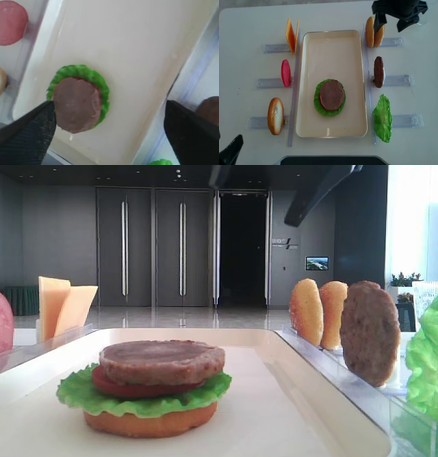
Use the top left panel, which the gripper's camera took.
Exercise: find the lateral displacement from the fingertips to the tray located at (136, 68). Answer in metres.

0.05 to the right

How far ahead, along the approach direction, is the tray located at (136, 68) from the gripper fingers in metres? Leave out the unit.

0.16

